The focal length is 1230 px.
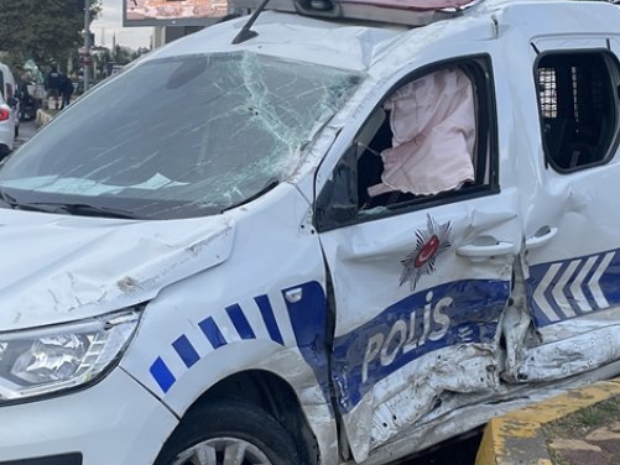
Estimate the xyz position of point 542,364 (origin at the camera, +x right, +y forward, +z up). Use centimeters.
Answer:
(91, 485, -52)

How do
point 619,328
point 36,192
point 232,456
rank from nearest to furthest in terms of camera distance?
point 232,456, point 36,192, point 619,328

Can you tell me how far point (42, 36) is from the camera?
6397cm

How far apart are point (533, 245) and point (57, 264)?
6.56ft

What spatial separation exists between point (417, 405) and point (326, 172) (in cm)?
89

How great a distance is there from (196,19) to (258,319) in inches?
1394

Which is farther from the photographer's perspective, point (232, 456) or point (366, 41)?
point (366, 41)

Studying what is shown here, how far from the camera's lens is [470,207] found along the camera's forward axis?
4400 millimetres

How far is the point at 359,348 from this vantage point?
3.91 m

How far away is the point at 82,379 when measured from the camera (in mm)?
3127

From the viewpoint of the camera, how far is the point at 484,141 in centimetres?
458

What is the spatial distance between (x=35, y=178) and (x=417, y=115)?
1399mm

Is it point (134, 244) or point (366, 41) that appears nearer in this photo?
point (134, 244)

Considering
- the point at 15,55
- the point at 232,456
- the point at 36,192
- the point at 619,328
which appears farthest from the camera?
the point at 15,55

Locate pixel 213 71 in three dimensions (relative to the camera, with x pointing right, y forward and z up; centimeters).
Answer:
(-36, 457, 60)

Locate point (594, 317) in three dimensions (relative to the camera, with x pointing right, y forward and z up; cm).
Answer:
(117, 512, -35)

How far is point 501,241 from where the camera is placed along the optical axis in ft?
14.8

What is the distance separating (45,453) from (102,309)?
0.40 m

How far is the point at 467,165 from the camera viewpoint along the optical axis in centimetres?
449

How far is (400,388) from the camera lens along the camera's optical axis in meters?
4.11

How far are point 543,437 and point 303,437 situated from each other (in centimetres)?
99

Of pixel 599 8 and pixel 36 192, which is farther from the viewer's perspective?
pixel 599 8

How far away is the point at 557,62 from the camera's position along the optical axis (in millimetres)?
5140
